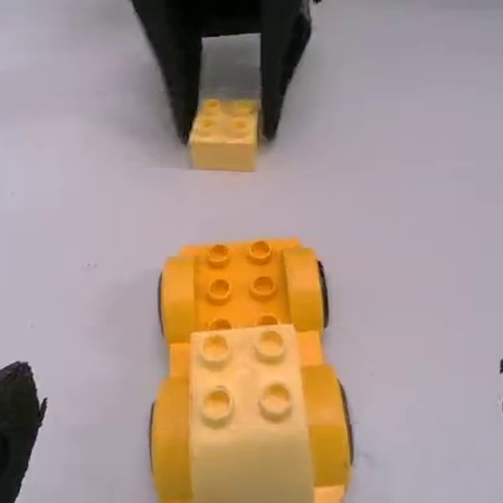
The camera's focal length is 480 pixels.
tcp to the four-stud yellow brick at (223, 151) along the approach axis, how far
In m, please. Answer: Roughly 0.159 m.
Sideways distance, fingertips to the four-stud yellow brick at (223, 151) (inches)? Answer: 0.9 in left, more or less.
